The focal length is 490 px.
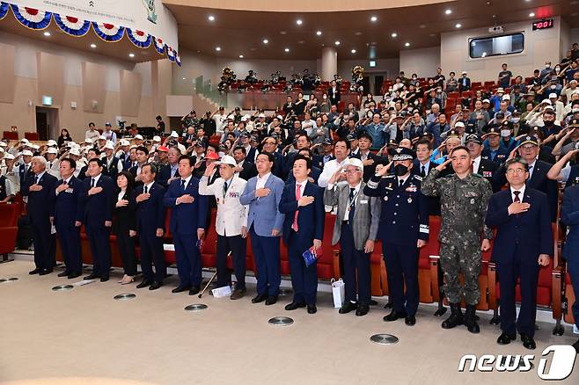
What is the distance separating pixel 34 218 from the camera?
6.82m

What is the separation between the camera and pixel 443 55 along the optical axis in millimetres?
21750

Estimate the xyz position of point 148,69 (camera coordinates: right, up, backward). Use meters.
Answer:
(-6.29, 5.47, -22.03)

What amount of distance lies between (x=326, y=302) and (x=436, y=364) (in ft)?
5.97

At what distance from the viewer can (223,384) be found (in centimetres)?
323

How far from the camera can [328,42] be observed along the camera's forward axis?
76.5 feet

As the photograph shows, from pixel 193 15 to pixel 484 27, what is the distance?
1200cm

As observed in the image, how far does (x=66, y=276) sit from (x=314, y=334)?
13.1 ft

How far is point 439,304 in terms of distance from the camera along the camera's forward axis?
15.3 feet

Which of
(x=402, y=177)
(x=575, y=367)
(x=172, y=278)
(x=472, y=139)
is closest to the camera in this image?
(x=575, y=367)

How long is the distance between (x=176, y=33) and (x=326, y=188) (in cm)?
1557

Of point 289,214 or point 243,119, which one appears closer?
point 289,214

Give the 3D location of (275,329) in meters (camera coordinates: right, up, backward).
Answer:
(-0.12, -1.20, -4.34)

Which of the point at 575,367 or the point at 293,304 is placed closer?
the point at 575,367

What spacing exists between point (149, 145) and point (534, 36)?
15.9 m

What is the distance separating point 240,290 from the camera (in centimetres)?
546

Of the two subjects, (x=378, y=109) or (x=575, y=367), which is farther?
(x=378, y=109)

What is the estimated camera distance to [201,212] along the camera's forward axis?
18.7 feet

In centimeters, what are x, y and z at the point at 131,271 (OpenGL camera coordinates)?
(-198, -99, -621)

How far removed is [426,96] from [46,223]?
11903 millimetres

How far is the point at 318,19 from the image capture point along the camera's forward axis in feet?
63.7

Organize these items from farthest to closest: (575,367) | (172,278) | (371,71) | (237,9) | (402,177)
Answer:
(371,71) > (237,9) > (172,278) > (402,177) > (575,367)

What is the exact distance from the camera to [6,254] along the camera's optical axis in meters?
7.77
